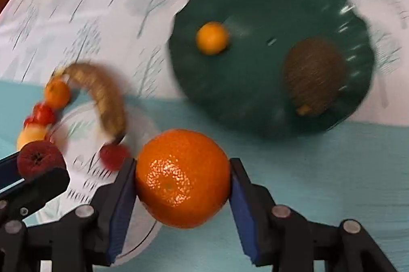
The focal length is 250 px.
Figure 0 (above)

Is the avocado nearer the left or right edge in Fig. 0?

right

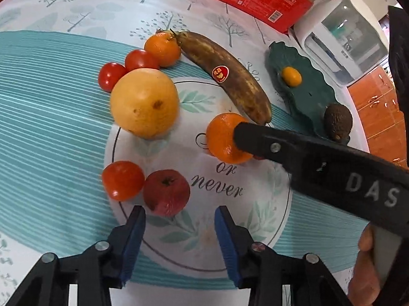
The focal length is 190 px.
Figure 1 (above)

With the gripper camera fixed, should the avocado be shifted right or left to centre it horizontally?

left

